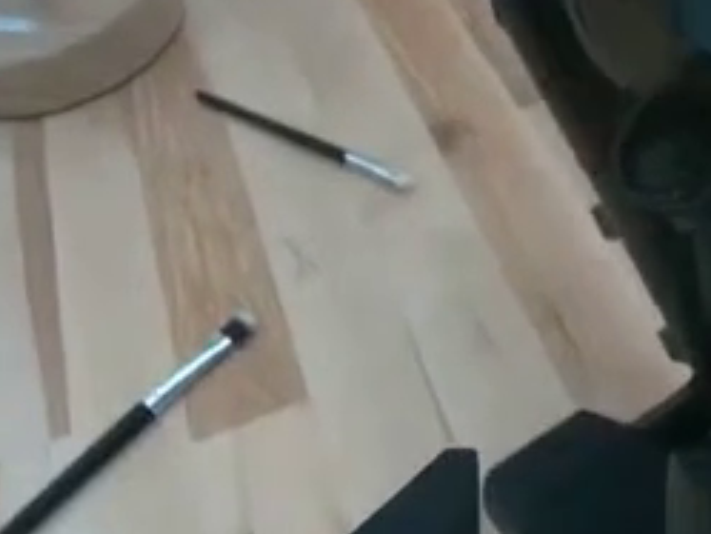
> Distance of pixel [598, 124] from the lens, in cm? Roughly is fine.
Roughly 22 centimeters from the viewpoint.
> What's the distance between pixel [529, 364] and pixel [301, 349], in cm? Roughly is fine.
Best guess: 9 centimeters.
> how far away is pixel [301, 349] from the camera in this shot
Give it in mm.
That's 368 millimeters.
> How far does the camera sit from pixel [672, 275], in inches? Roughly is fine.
Somewhere near 9 inches.
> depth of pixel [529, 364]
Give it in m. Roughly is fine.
The depth is 0.34 meters.
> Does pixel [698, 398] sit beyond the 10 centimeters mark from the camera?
yes
